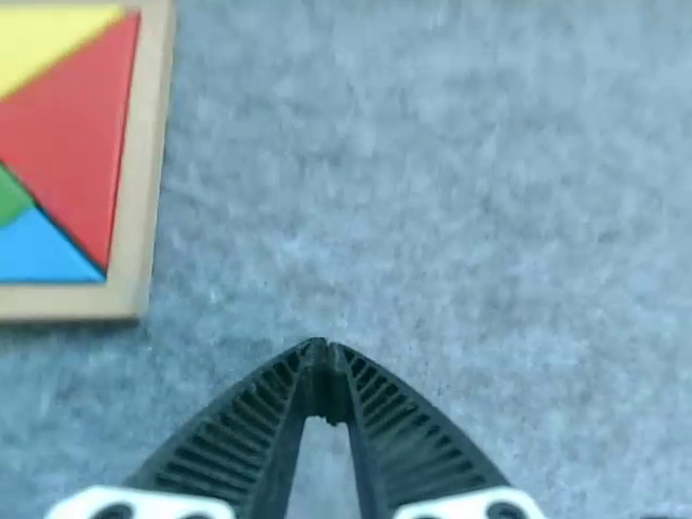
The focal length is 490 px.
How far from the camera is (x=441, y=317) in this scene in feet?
0.48

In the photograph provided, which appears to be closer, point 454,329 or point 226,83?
point 454,329

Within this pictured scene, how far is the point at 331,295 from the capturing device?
14.7 cm

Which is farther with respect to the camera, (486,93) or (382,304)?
(486,93)

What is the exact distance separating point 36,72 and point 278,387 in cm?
13.4

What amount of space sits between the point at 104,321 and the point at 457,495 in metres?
0.11

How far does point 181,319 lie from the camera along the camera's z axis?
143 millimetres

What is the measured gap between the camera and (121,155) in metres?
0.15

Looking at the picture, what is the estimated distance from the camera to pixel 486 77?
17.3 cm

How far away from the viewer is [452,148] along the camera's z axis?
164mm

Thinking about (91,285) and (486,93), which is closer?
(91,285)

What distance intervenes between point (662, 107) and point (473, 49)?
0.227 feet

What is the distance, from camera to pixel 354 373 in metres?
0.11

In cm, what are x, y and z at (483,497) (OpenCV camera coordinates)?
(2.0, 3.7, 7.6)

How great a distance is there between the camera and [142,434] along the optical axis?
134mm

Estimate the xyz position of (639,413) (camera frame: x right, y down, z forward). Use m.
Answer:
(0.081, 0.044, 0.140)

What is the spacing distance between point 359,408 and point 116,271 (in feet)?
0.28

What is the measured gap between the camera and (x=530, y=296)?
0.15m

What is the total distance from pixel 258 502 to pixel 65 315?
0.297 ft

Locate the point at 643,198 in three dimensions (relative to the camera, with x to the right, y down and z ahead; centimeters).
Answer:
(9.3, -2.0, 16.0)

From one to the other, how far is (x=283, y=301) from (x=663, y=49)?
6.53 inches
